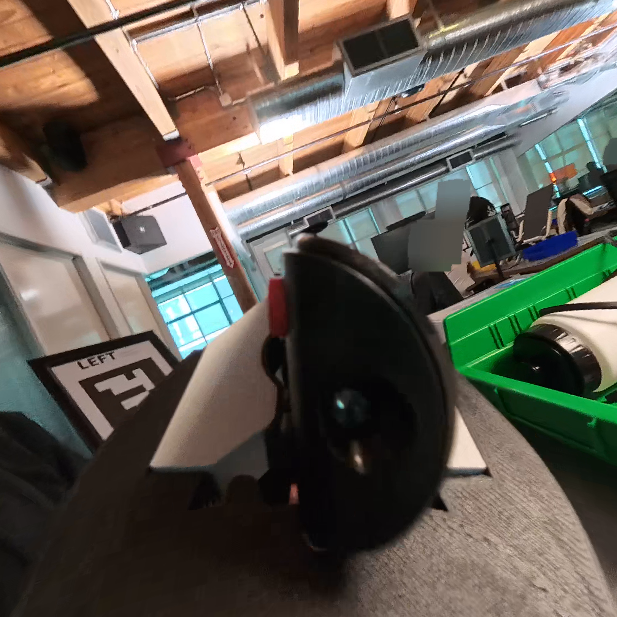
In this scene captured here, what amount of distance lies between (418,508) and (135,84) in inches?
128.38

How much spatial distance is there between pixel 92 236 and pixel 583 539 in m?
4.325

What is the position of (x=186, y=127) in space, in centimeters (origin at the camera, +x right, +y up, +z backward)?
(-119.7, 177.5, -318.4)

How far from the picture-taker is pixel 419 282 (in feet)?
7.102

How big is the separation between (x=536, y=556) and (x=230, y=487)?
2.18 inches

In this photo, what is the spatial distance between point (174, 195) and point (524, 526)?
472.4cm

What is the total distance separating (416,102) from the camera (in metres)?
4.298

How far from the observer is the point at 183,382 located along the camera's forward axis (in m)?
0.084

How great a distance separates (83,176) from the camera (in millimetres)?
3147

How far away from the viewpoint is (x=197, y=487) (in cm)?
6.1

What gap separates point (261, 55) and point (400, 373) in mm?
3877

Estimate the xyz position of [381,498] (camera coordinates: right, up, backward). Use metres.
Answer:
(0.013, -0.032, -0.050)

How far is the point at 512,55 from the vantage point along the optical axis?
411.9 centimetres

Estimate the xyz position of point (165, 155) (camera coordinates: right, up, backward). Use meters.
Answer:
(-1.398, 1.497, -3.169)

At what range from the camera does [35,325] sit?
235.3cm

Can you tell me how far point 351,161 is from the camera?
4.766 meters

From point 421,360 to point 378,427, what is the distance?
0.051 feet

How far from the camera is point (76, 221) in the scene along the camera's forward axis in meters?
3.379
